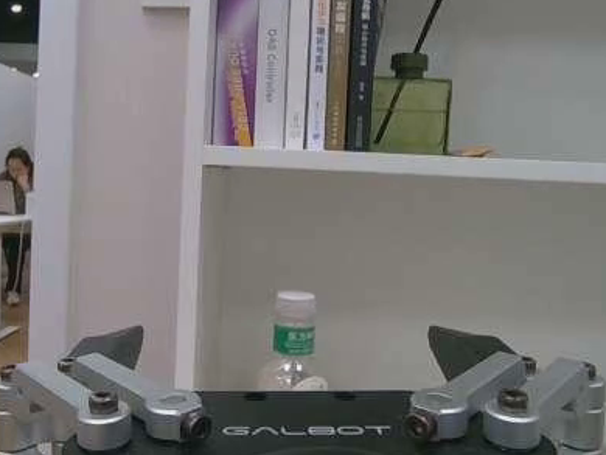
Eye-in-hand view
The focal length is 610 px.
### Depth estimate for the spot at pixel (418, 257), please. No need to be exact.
0.82 meters

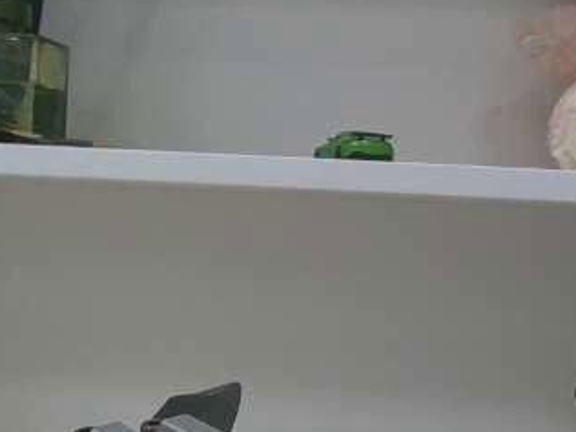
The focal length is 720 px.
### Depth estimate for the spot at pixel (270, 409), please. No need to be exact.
0.66 meters

